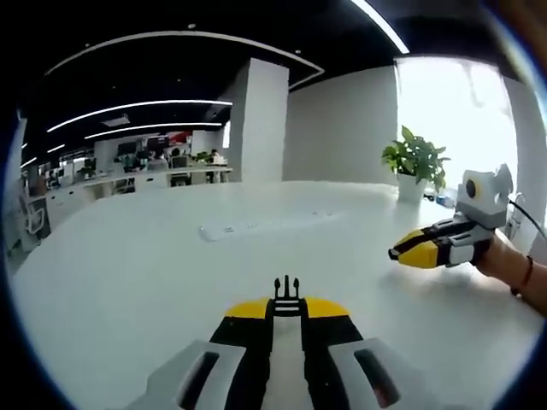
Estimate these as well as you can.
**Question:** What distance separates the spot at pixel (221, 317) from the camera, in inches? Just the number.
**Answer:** 4.4

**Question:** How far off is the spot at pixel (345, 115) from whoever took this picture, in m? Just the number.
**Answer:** 2.271

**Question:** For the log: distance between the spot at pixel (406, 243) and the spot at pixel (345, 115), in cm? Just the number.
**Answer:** 268.8

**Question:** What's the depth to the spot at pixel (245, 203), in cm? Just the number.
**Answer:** 43.2

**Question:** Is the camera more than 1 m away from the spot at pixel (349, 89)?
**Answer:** Yes

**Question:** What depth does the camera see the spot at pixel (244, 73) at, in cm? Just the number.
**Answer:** 198.4

